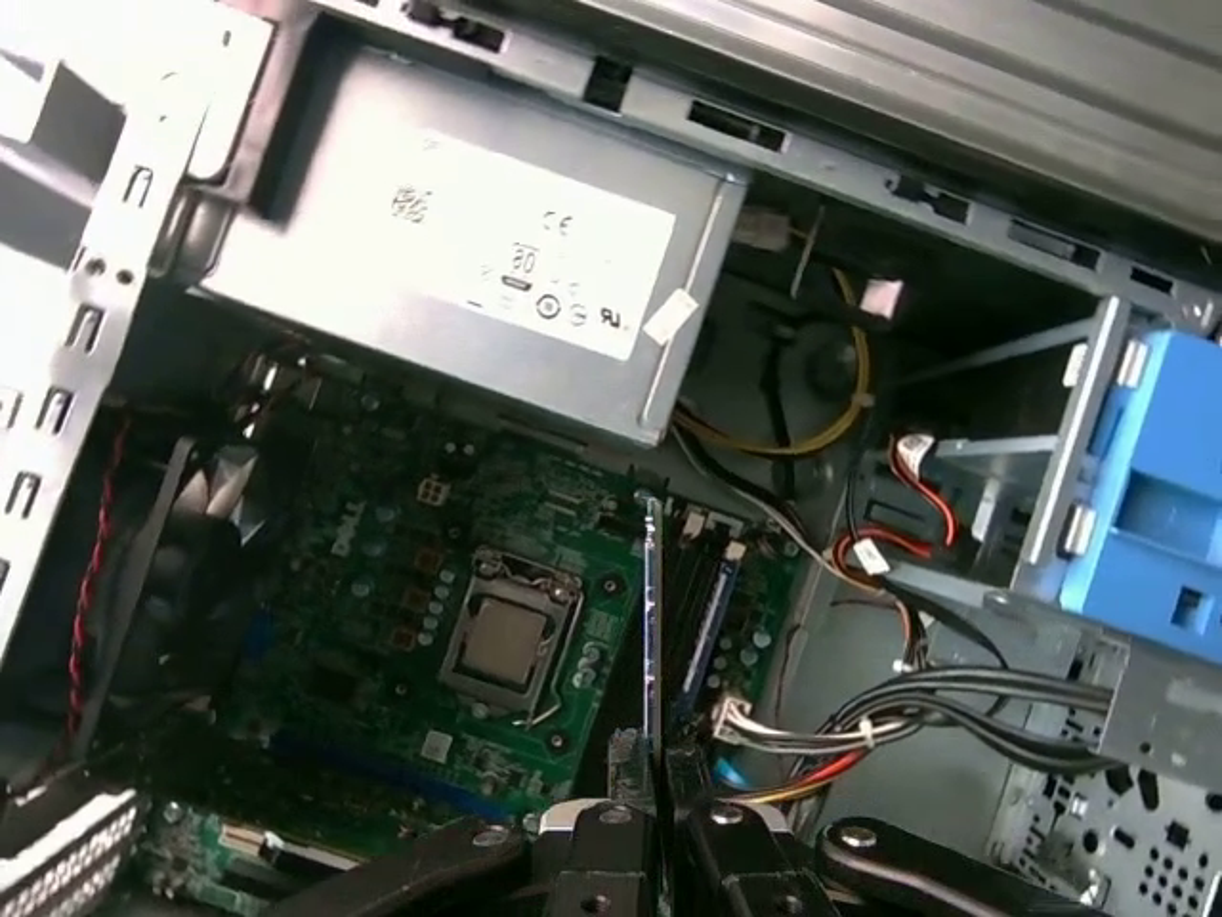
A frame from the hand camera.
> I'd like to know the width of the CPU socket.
1.9 inches.
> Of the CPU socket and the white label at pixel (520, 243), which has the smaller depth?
The white label.
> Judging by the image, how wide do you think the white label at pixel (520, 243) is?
1.7 inches.
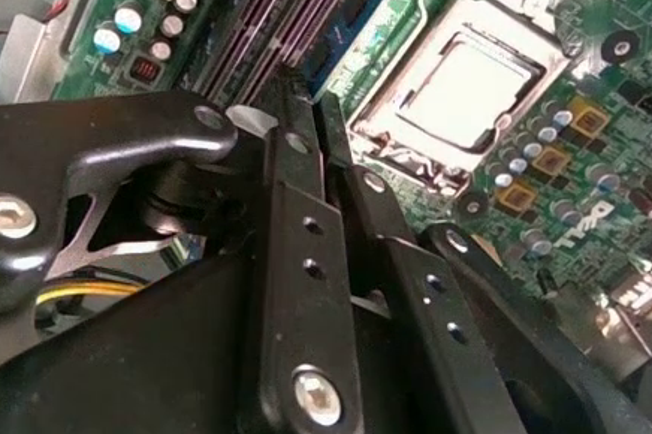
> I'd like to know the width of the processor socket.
2.6 inches.
